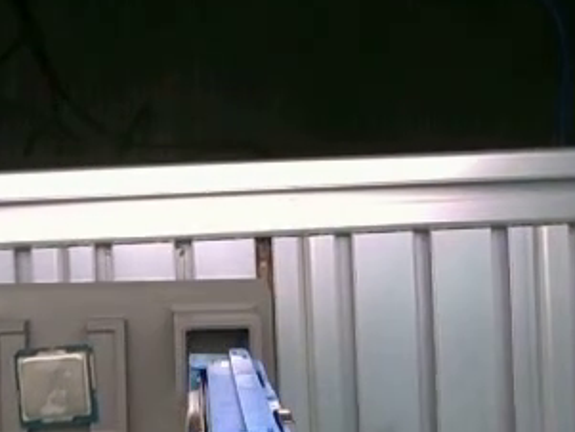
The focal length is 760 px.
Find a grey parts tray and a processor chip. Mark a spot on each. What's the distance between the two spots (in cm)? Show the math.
Grey parts tray: at (18, 411), depth ≈ 35.4 cm
Processor chip: at (56, 379), depth ≈ 35.1 cm
Difference across the image ≈ 2.4 cm
Depth difference = 35.4 − 35.1 = 0.3 cm
Total distance = √(difference across the image² + depth difference²) = √(2.4² + 0.3²) = 2.4 cm
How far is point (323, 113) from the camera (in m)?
1.20
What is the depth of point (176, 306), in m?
0.36
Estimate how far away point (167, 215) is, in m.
0.37
